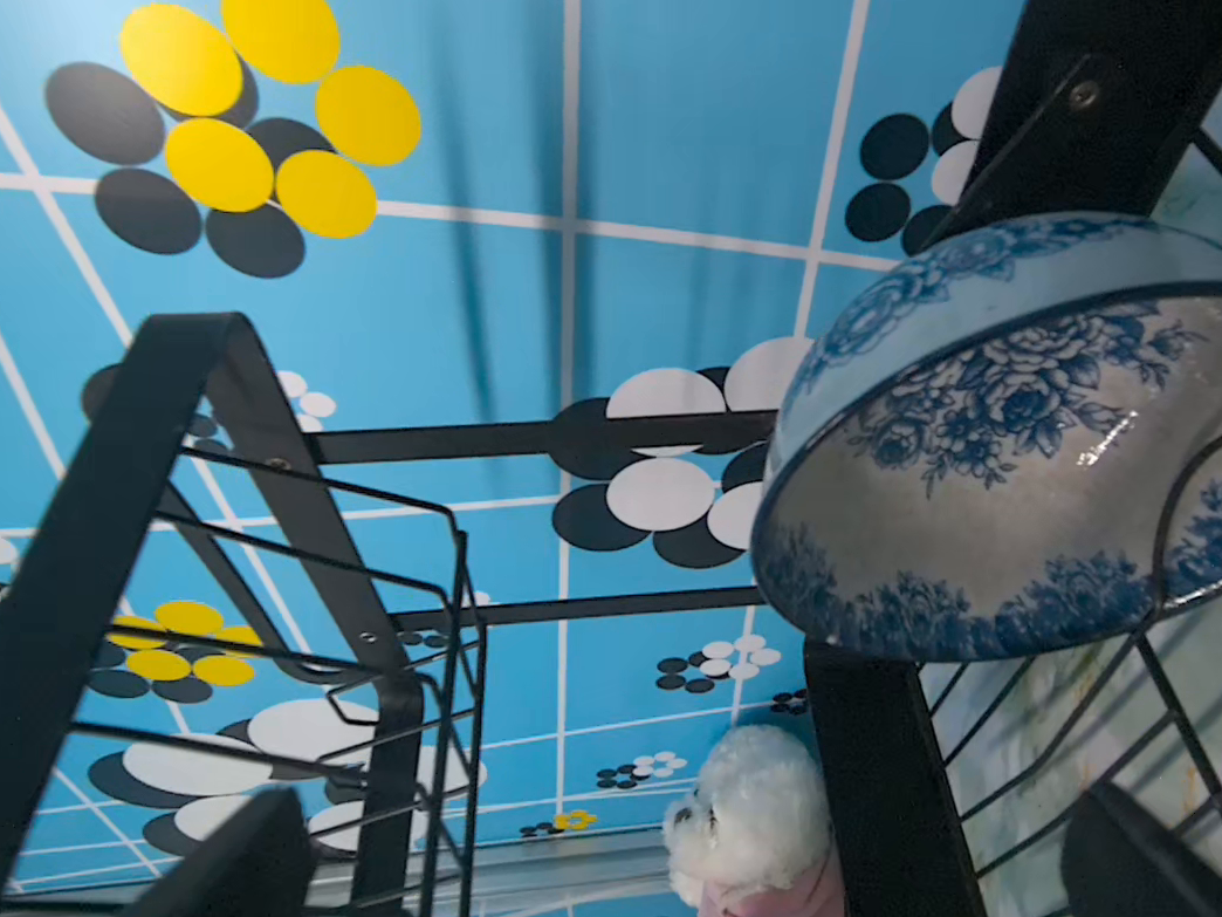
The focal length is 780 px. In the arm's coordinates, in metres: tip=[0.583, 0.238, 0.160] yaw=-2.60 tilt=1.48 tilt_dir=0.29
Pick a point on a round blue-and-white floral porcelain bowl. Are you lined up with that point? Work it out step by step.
Round blue-and-white floral porcelain bowl: pixel (1066, 449)
Where the gripper would land if lowered vertically: (667, 832)
Error right in the image ~ -0.093 m, after correcting for the viewing angle (in raw pixels, the point is right of the landing spot)
Error up in the image ~ 0.015 m
Image right, in the arm's axes = (cos(yaw), sin(yaw)) = (cos(-2.60), sin(-2.60)) = (-0.857, -0.516)
Image up, in the arm's axes = (-sin(yaw), cos(yaw)) = (0.516, -0.857)
Move = error right * image right + error up * image up = -0.093 * (-0.857, -0.516) + 0.015 * (0.516, -0.857) = (0.087, 0.035) m
Goal = tip + move = (0.583, 0.238) + (0.087, 0.035) = (0.670, 0.273) m
Distance to move = sqrt(0.087**2 + 0.035**2) = 0.094 m
Lined up (within 0.02 m)? 0.094 >= 0.02, so no
